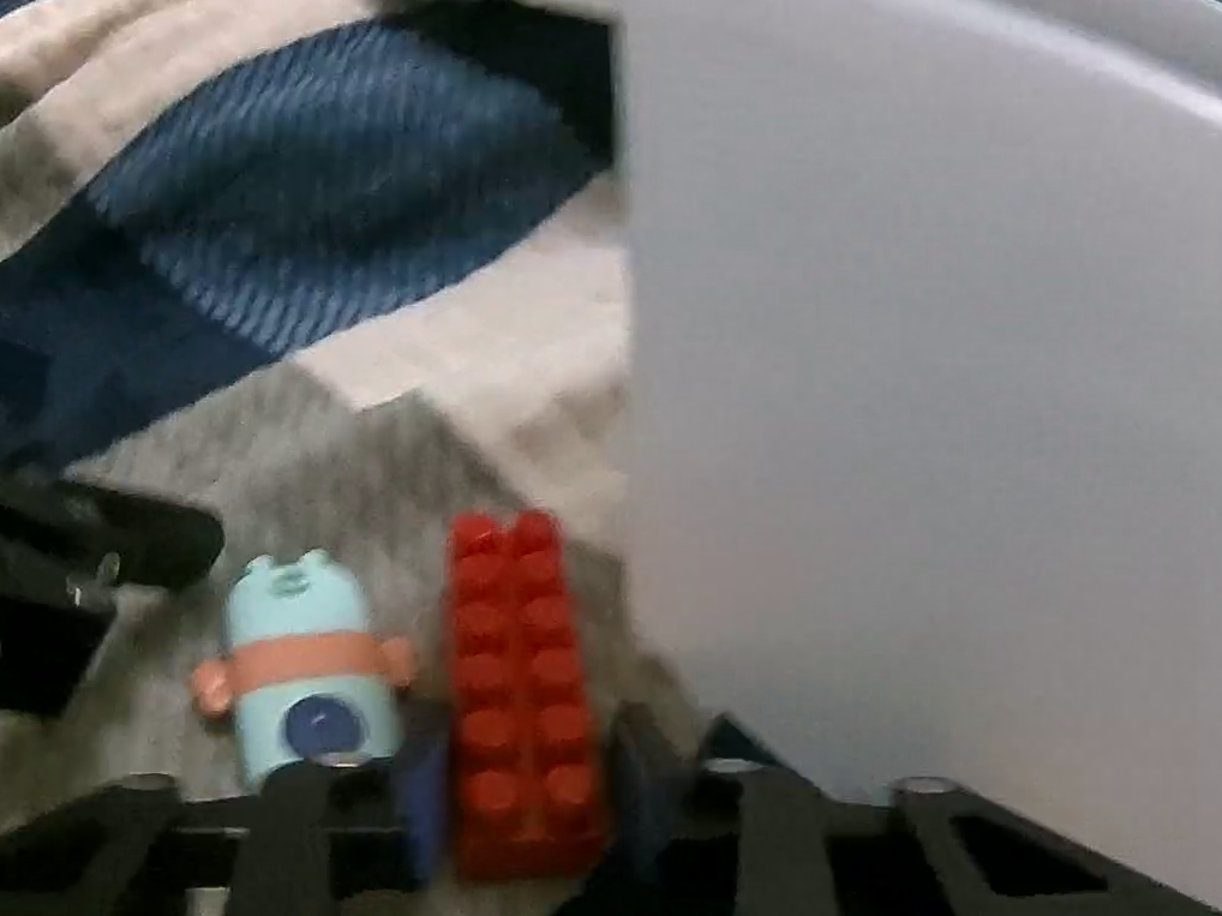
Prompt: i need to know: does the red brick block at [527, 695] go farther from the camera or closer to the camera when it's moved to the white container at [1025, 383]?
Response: closer

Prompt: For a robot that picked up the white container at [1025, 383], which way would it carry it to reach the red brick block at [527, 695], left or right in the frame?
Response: left

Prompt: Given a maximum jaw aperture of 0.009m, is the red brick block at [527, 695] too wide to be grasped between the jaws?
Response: yes

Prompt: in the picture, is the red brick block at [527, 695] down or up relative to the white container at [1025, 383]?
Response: down

